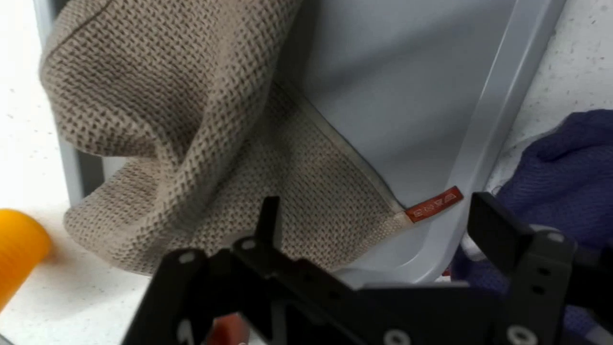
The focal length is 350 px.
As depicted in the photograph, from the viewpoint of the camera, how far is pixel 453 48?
0.755ft

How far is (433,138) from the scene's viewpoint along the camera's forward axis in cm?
25.9

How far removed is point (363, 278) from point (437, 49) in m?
0.198

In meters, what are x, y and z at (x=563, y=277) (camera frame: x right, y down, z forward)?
(0.063, 0.027, 0.087)

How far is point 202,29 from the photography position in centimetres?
20.9

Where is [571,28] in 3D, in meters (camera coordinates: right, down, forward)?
(0.170, -0.091, 0.227)

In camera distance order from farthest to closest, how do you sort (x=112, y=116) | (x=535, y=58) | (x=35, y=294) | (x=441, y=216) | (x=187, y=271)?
(x=35, y=294) → (x=441, y=216) → (x=535, y=58) → (x=112, y=116) → (x=187, y=271)

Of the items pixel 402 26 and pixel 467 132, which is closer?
pixel 402 26

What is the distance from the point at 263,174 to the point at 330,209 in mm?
63

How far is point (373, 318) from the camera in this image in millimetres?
75

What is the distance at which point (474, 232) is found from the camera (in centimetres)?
15.1

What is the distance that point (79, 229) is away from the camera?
0.229m

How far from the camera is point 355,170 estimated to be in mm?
267

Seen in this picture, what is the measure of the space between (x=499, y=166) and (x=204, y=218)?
0.223m

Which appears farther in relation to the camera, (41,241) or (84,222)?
(41,241)

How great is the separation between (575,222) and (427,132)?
0.130m

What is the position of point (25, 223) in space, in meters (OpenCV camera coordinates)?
(-0.229, 0.044, 0.282)

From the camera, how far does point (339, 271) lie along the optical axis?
0.313m

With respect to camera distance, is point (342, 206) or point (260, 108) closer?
point (260, 108)

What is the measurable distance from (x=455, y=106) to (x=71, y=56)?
245mm

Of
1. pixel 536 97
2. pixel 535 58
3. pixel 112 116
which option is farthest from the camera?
pixel 536 97

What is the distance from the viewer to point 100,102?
180 millimetres

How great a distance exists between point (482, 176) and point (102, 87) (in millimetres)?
253
